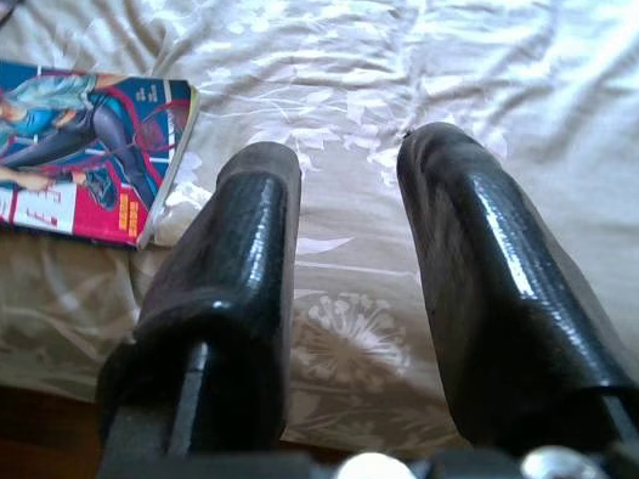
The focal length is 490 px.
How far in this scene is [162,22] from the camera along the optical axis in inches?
18.23

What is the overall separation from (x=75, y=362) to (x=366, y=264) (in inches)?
9.52

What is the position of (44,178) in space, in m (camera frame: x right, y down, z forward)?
(-0.206, -0.046, 0.372)

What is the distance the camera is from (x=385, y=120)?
1.392 ft

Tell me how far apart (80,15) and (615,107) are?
20.21 inches

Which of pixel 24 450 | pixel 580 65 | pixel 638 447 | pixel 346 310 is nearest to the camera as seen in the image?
pixel 638 447

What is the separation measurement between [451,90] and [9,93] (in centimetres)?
37.9

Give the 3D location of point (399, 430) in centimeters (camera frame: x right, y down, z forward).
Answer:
(7.2, 17.3, 43.9)

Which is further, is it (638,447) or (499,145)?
(499,145)

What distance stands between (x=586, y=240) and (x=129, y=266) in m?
0.35

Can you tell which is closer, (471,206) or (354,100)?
(471,206)

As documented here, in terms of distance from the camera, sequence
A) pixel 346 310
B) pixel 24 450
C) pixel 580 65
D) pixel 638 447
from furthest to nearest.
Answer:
1. pixel 24 450
2. pixel 580 65
3. pixel 346 310
4. pixel 638 447

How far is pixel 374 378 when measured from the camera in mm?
358

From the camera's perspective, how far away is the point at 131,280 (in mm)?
357

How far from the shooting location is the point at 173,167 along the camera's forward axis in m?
0.38

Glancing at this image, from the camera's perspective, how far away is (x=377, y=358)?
353mm

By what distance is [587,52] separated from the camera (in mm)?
465

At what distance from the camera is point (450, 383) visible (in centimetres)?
8.5

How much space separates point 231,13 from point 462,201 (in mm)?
475

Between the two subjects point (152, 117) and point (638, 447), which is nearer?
point (638, 447)

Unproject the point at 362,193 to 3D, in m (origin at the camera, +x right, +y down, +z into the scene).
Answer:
(0.035, -0.037, 0.389)

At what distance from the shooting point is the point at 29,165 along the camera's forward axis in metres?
0.38
